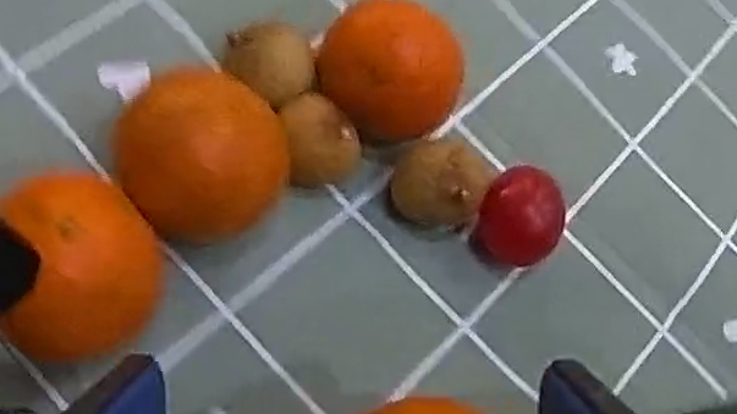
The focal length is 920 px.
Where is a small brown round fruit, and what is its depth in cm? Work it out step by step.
Position in the image: (324, 148)
Edges: (313, 93), (329, 183)
Apparent span = √((329 - 313)² + (183 - 93)²) = 91 px
True span ≈ 2.5 cm
Distance = focal length × true span / apparent span = 920 × 2.5 / 91 = 25.3 cm
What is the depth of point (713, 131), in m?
0.326
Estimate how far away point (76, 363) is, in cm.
21.9
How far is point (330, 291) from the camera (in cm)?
25.1
